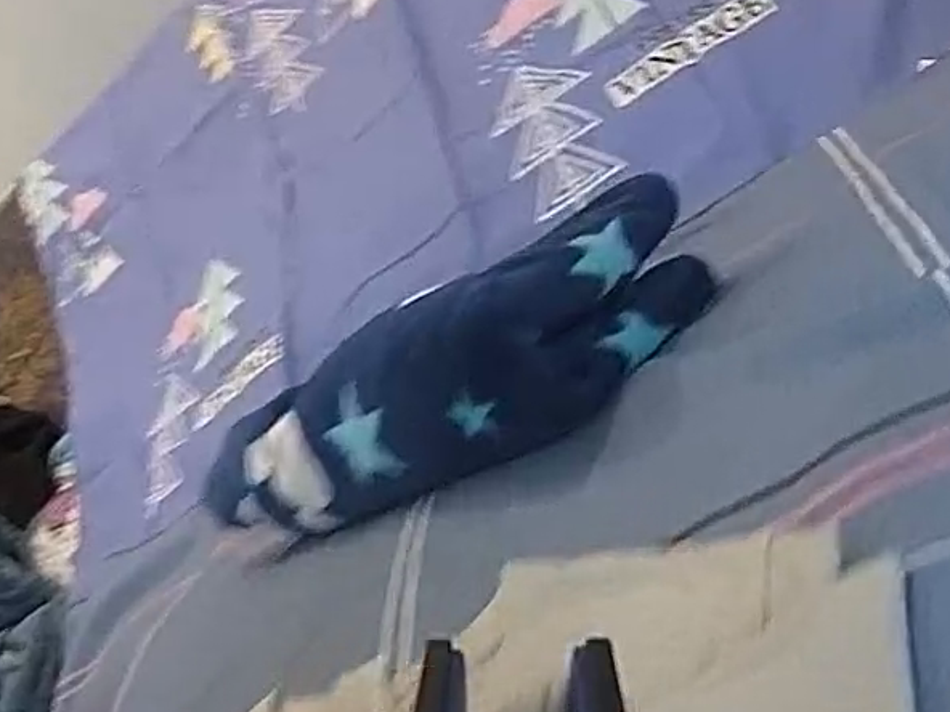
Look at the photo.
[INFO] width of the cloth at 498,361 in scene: 99 millimeters
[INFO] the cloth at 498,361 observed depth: 482 millimeters
